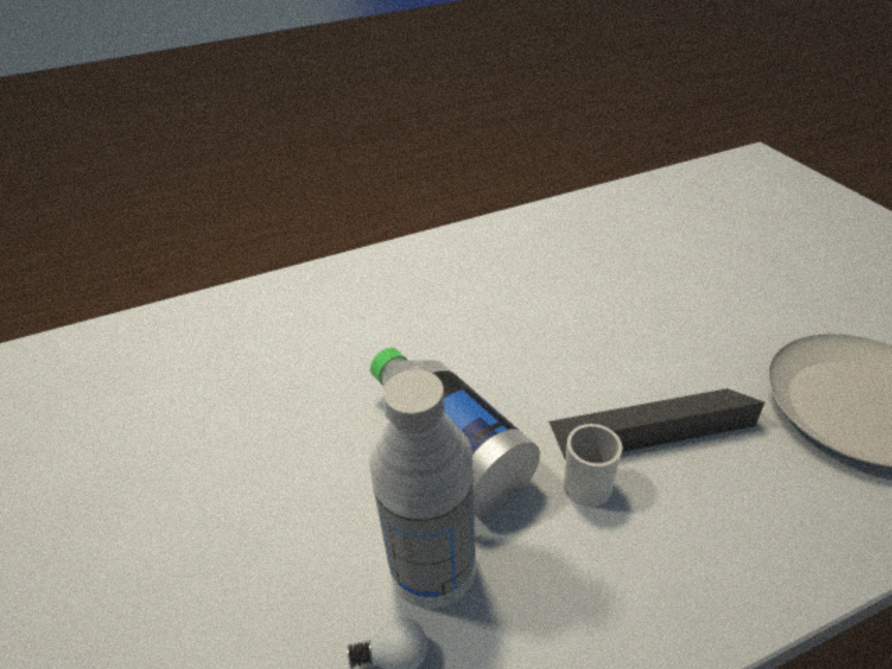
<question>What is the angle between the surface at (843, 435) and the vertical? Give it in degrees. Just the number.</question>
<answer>90</answer>
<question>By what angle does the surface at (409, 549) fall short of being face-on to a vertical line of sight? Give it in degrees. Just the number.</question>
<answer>90</answer>
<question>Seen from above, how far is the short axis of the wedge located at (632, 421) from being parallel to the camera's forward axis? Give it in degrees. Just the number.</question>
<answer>11</answer>
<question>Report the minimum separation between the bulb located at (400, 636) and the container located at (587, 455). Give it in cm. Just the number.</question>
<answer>14.3</answer>
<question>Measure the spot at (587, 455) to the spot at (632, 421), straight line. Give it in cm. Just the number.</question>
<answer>4.7</answer>
